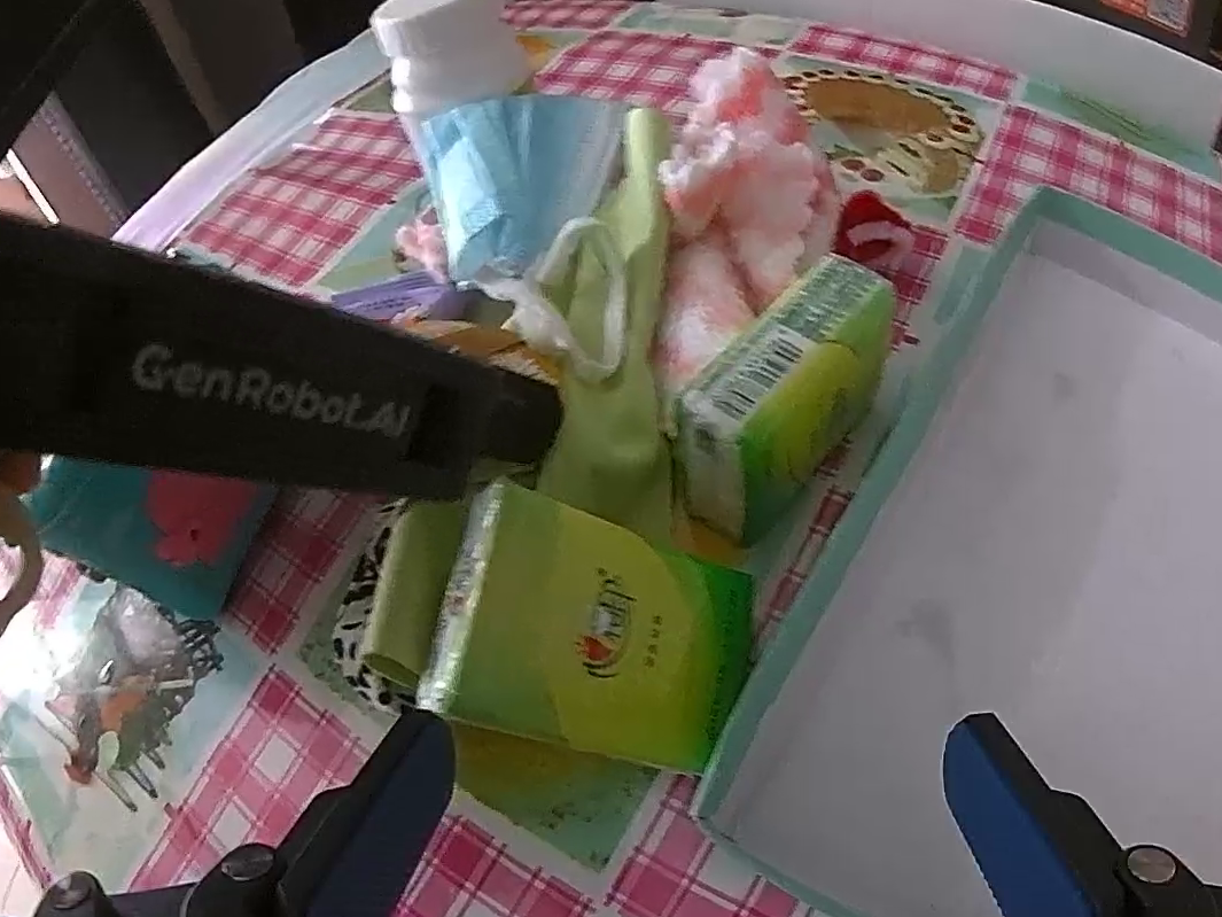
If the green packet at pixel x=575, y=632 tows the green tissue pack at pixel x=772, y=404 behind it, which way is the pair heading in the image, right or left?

left

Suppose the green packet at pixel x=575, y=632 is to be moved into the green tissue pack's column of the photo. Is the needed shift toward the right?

yes

